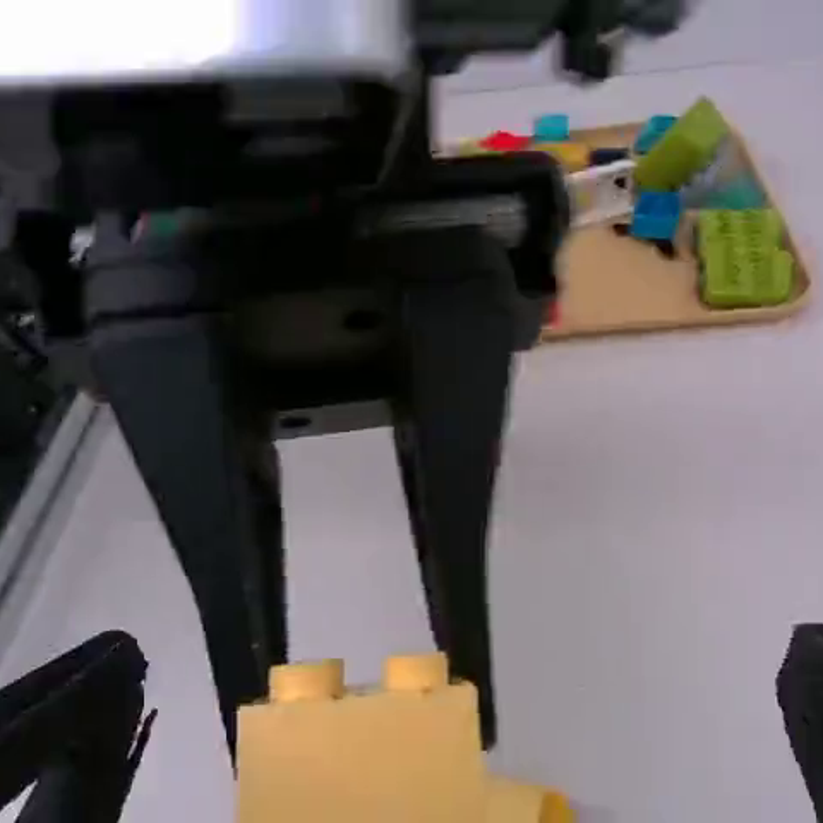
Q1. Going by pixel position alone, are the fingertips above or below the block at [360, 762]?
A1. above

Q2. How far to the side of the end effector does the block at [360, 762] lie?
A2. 1.4 cm left

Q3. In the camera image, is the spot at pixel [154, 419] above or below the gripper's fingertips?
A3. above

